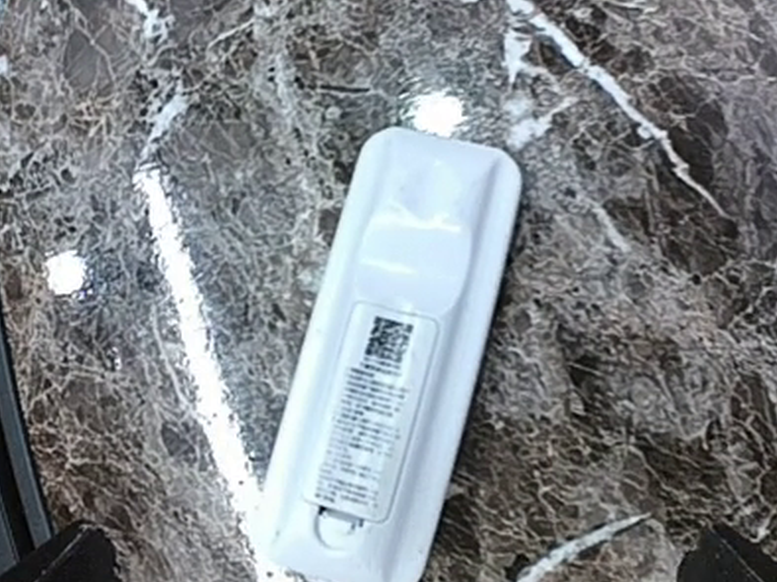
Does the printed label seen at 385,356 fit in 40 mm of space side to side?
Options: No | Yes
Yes

